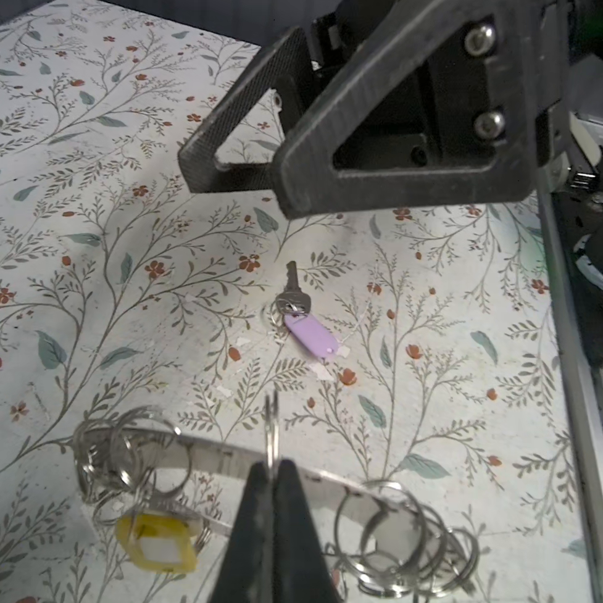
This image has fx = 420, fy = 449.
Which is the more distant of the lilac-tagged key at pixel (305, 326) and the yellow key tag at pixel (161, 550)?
lilac-tagged key
